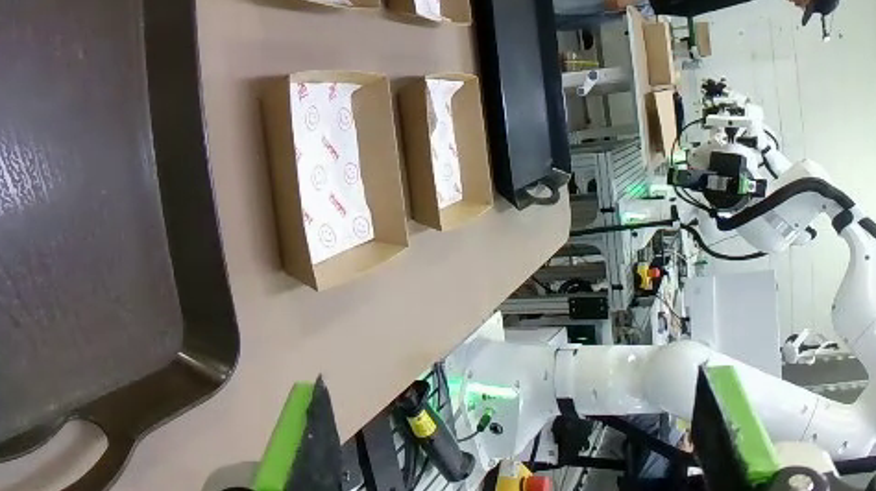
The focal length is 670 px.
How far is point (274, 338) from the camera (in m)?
0.41
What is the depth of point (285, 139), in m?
0.42
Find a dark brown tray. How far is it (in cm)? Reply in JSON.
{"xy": [91, 307], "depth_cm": 27.1}
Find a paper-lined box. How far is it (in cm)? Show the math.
Position in the image: (326, 117)
Endpoints: (323, 71), (347, 279)
Apparent size = √((347 − 323)² + (279 − 71)²) = 209 px
True size ≈ 15.6 cm
Distance from the camera = focal length × true size ÷ apparent size = 670 × 15.6 ÷ 209 = 50.0 cm
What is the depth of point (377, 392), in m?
0.52
